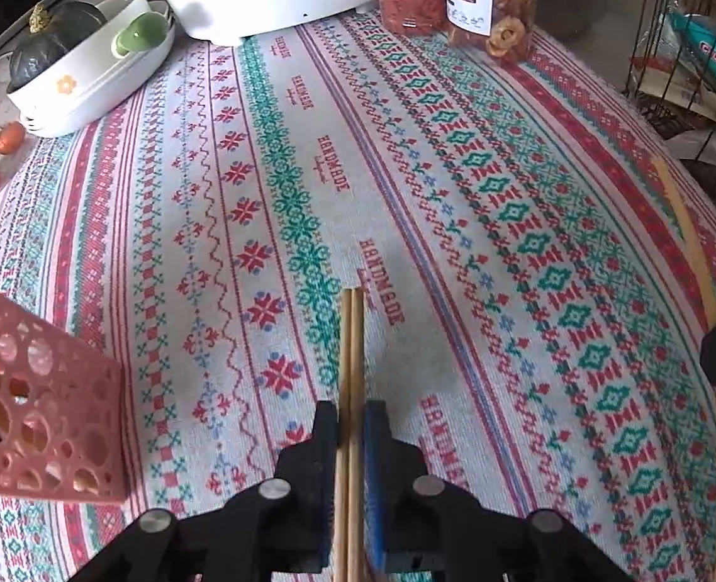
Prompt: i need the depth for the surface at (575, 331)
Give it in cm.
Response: 13.2 cm

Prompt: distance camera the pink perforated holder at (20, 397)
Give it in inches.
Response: 3.6 in

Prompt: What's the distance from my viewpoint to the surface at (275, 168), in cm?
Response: 19.0 cm

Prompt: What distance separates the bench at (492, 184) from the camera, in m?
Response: 0.169 m

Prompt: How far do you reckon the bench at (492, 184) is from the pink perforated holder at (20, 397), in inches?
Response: 8.4 in

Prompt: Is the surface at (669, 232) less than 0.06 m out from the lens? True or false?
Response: false

